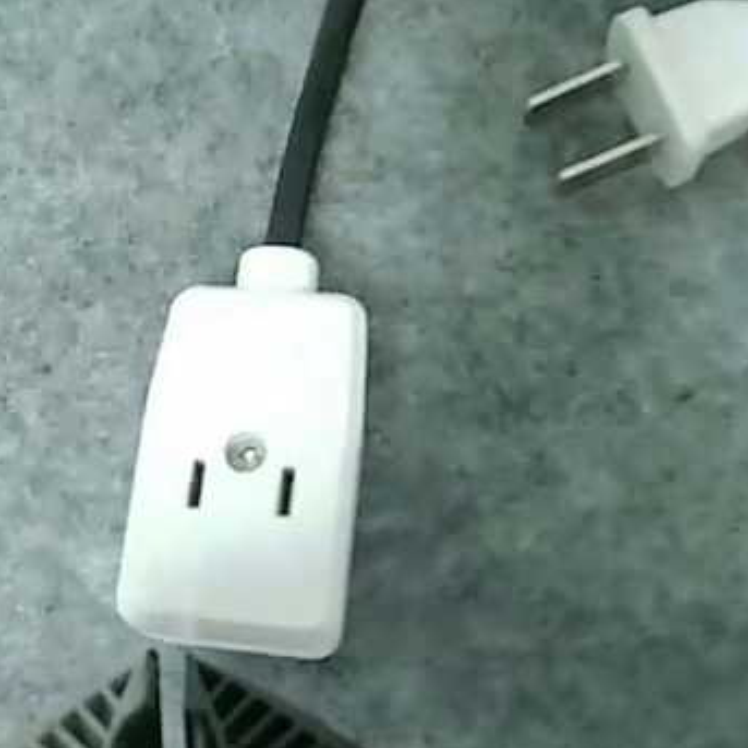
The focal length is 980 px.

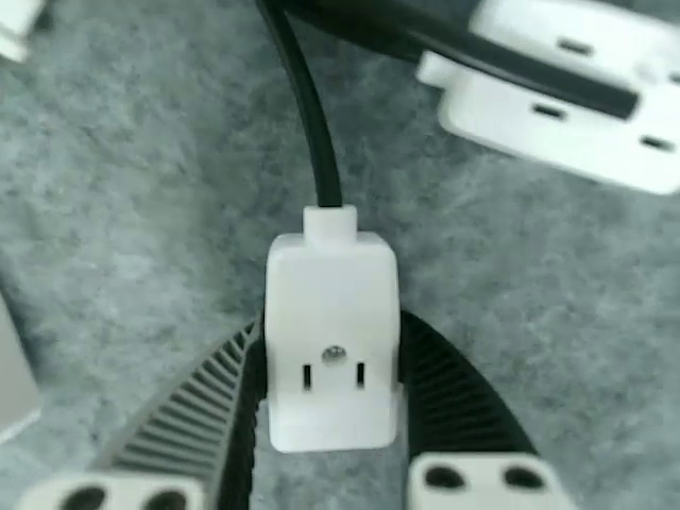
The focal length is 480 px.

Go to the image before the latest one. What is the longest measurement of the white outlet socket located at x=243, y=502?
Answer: around 57 mm
